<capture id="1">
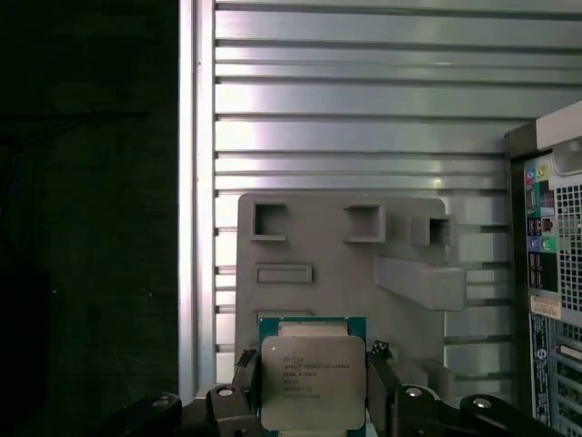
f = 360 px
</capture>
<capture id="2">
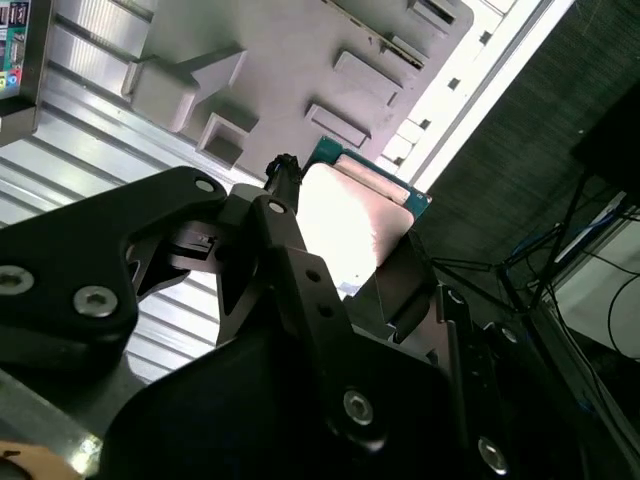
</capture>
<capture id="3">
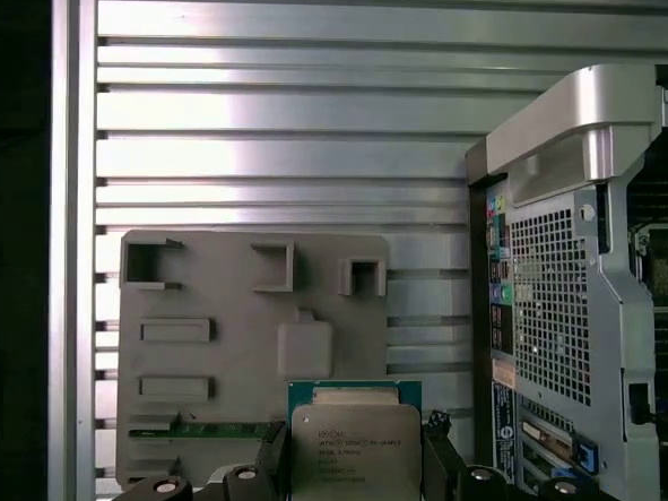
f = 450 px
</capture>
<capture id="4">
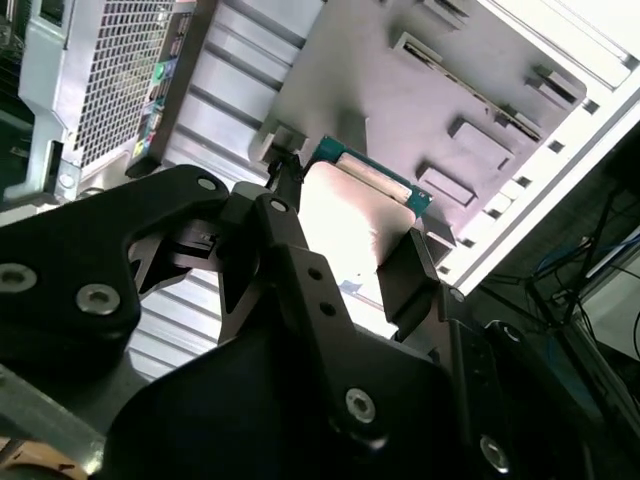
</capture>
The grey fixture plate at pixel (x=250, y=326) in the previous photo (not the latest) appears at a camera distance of 0.363 meters.
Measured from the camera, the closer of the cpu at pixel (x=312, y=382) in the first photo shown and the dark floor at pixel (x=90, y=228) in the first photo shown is the cpu.
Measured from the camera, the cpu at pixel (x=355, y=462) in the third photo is 0.144 meters away.
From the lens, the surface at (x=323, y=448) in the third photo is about 0.145 meters away.
